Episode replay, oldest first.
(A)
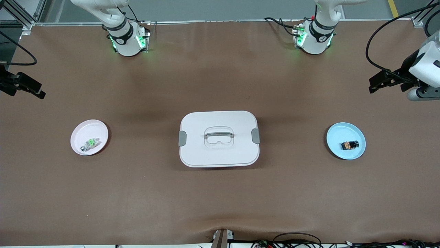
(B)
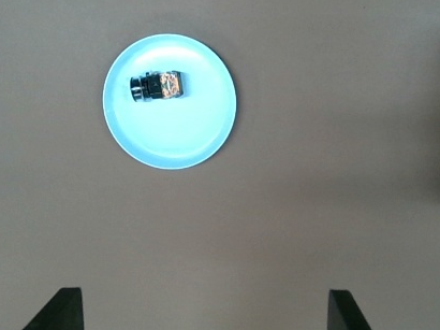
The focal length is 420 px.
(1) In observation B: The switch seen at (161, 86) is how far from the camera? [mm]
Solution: 564 millimeters
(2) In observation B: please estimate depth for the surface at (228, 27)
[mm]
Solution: 561 millimeters
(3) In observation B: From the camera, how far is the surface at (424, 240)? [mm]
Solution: 607 millimeters
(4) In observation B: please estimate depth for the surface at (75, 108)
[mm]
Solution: 604 millimeters
